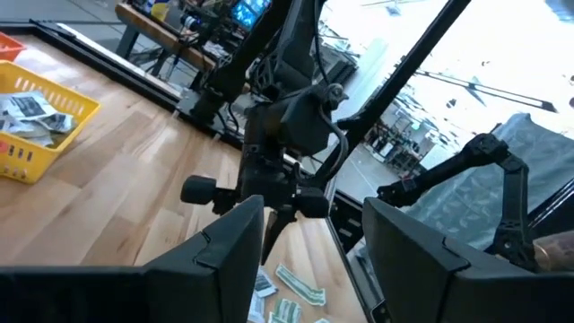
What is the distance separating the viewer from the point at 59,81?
50.8 centimetres

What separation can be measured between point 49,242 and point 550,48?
4189 millimetres

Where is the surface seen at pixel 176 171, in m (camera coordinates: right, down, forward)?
(-0.192, 0.013, 0.495)

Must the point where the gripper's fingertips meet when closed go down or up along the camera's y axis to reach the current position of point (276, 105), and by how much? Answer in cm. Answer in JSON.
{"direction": "up", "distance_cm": 8.7}

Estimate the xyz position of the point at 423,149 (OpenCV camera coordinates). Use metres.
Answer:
(1.855, -0.206, 3.982)

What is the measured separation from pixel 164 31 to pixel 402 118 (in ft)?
11.24

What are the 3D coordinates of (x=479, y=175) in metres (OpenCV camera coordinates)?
(1.387, 0.080, 2.098)

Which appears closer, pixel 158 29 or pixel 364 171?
pixel 158 29

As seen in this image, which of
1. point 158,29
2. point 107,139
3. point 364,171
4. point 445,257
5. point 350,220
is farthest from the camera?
point 364,171

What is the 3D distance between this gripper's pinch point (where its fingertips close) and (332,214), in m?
0.77

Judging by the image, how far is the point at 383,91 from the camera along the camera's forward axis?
28.14 inches

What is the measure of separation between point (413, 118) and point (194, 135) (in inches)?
155.93

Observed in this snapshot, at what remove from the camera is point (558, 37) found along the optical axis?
2.91 meters

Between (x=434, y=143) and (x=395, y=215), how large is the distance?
4286 millimetres

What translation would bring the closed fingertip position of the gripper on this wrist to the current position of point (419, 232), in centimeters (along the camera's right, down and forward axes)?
(2.4, -0.1, -3.4)

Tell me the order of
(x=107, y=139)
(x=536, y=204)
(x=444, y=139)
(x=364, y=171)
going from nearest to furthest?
(x=107, y=139) → (x=536, y=204) → (x=444, y=139) → (x=364, y=171)

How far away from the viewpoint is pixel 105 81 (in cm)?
62.3

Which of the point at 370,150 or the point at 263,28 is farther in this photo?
the point at 370,150

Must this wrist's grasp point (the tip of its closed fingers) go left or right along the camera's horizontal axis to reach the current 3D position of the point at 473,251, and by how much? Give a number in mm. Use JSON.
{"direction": "right", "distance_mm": 32}

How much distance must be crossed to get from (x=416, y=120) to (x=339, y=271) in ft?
13.02

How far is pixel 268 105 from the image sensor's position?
0.37m

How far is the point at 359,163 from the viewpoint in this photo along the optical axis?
4.26 m

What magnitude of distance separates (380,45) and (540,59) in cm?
176.1

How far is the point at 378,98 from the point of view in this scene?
0.72m

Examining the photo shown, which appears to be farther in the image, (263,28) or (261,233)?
(263,28)

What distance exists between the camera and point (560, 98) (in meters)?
2.96

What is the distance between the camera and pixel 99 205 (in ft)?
1.11
